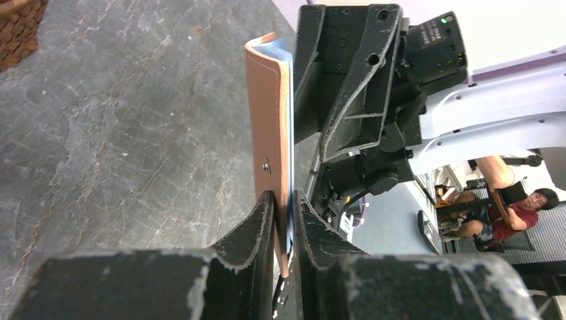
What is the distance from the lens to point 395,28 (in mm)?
200

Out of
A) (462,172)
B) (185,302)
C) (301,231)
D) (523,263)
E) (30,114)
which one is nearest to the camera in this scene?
(185,302)

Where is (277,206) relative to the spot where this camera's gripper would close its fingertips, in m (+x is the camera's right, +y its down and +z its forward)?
(-0.002, 0.000, -0.032)

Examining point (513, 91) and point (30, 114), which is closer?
point (30, 114)

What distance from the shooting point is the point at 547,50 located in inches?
11.94

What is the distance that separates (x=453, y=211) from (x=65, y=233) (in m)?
3.772

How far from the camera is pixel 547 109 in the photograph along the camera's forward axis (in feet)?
1.012

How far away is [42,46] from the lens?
0.239 m

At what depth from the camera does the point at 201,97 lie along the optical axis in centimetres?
35.4

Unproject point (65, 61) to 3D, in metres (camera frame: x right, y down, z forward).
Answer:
(-0.194, -0.087, 0.249)

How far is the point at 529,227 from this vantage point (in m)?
2.902

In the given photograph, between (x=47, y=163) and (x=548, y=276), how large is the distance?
14.466 ft

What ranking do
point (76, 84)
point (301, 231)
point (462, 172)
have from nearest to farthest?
point (301, 231) < point (76, 84) < point (462, 172)

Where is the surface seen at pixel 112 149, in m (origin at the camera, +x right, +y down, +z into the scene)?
(-0.156, -0.011, 0.256)

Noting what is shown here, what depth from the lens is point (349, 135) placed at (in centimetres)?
21.1

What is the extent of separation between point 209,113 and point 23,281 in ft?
0.755

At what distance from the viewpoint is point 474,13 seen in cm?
54.3

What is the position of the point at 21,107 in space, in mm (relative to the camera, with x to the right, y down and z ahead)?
(-201, -41, 216)

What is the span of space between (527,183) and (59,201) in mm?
4096

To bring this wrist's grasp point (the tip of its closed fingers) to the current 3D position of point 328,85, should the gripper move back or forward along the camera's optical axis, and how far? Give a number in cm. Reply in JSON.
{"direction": "forward", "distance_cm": 8.7}

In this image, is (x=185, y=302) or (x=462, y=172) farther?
(x=462, y=172)

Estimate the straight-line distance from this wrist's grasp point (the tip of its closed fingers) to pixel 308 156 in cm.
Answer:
34.8

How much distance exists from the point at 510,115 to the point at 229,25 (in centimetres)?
39.6

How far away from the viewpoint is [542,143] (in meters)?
0.344

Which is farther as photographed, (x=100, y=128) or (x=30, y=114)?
(x=100, y=128)

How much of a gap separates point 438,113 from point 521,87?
80 mm

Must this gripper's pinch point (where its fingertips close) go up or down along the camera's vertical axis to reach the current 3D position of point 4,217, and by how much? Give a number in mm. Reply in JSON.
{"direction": "down", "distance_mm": 19}
